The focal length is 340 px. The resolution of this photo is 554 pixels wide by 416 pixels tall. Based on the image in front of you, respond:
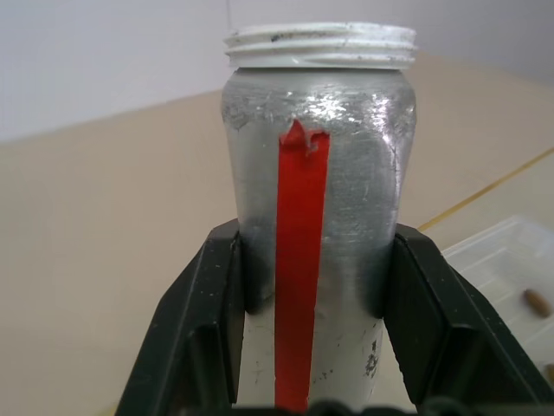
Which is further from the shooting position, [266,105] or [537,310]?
[537,310]

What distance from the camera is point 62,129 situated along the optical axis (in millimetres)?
440

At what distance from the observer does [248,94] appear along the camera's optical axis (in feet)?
0.224

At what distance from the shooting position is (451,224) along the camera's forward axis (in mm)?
272

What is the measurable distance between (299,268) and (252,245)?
1.3 centimetres

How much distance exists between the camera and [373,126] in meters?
0.065

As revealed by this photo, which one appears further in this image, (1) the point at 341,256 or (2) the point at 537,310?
(2) the point at 537,310

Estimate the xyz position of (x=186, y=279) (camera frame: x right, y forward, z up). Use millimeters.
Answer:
(-18, 70, -15)

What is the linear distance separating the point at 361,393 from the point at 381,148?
0.071 m

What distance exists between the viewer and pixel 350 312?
7.9cm

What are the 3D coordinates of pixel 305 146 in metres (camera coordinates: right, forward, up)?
(0.006, 0.064, 0.012)

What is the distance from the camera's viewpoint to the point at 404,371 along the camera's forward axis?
0.245ft

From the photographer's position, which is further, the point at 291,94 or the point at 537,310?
the point at 537,310

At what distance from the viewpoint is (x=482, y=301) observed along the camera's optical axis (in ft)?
0.211

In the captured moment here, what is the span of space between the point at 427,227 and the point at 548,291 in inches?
3.39

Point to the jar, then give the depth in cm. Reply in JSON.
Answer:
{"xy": [318, 217], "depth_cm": 6.8}

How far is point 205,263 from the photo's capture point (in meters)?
0.073
